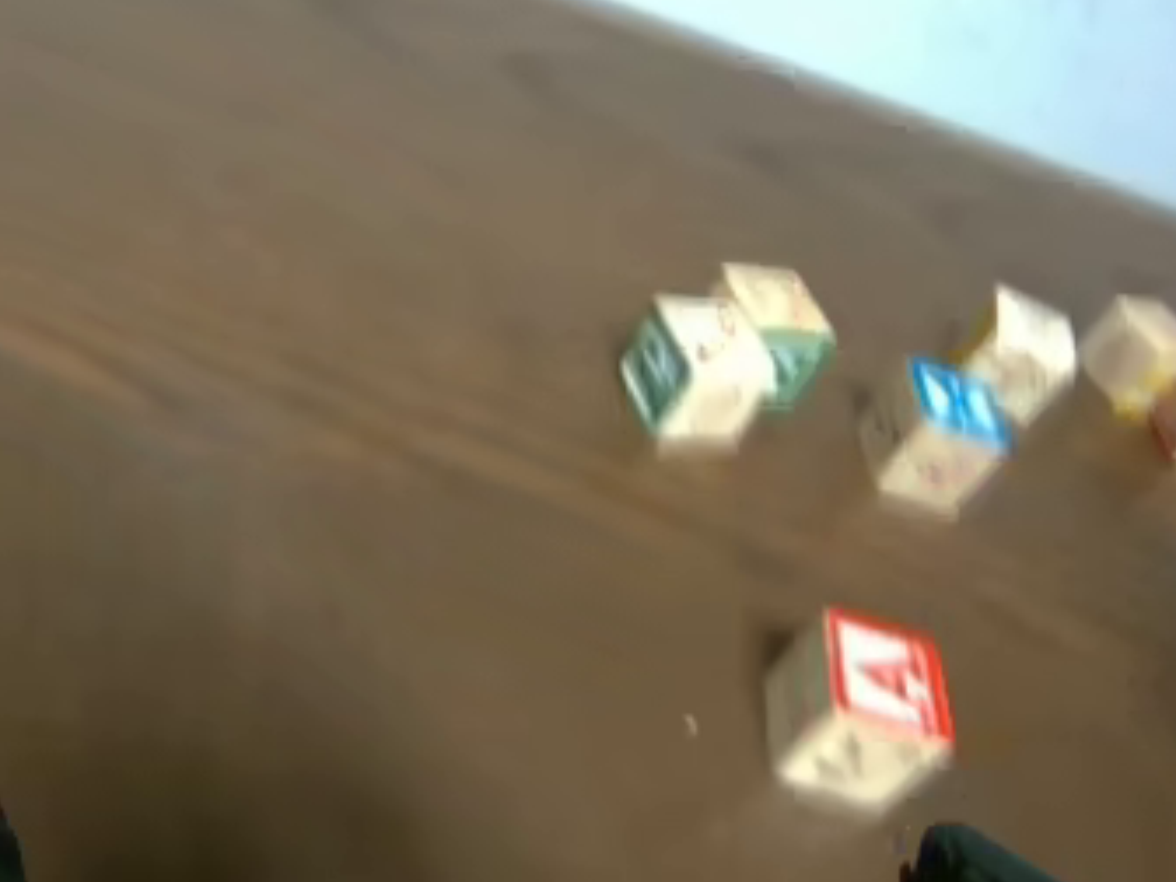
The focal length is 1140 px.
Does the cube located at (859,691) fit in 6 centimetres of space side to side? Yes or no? yes
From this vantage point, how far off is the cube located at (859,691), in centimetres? 25.1 centimetres
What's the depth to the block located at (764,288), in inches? 13.9 inches
